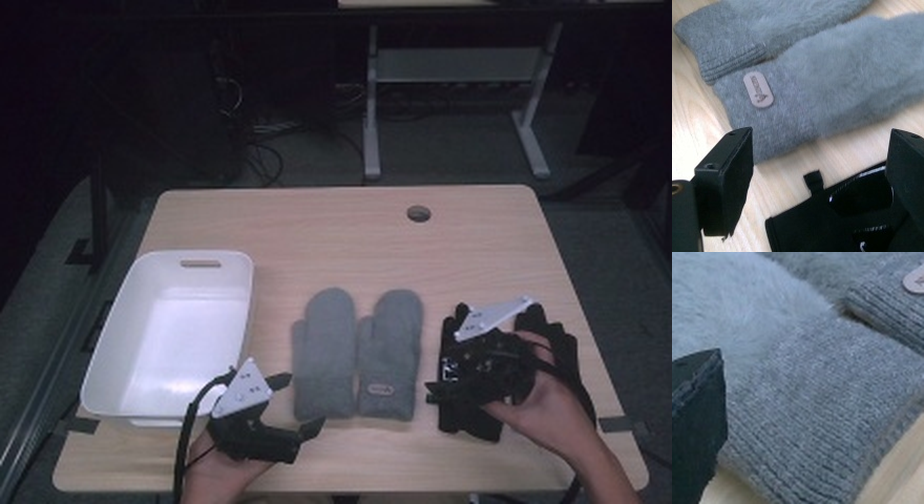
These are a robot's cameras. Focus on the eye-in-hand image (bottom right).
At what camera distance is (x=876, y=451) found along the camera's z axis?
15.4 centimetres

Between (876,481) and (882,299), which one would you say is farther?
(882,299)

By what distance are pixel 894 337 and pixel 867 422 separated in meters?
0.052

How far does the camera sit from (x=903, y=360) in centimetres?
16.3

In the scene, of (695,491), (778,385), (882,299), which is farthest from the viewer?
(882,299)

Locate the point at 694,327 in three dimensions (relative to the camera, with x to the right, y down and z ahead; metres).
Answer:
(-0.043, -0.021, 0.180)

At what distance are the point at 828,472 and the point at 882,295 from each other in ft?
0.292

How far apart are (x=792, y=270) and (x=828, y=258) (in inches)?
0.79

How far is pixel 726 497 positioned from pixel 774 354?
0.057 metres

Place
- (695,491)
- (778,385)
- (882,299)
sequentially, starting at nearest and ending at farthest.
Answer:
(695,491) → (778,385) → (882,299)

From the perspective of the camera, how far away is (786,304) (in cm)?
18.8

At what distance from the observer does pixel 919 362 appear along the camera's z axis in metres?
0.163

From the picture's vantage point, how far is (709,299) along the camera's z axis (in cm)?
18.9

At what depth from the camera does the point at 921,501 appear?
160mm

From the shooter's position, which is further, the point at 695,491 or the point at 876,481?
the point at 876,481

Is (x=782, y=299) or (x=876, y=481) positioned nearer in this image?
(x=876, y=481)

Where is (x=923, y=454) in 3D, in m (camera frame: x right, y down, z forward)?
(0.052, 0.032, 0.171)

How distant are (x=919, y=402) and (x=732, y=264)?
109mm

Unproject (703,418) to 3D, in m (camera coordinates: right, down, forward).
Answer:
(-0.019, 0.008, 0.090)

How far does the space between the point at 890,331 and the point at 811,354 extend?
40 mm

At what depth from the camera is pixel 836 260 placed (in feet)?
0.684

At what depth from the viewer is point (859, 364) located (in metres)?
0.161

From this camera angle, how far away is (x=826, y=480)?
138mm
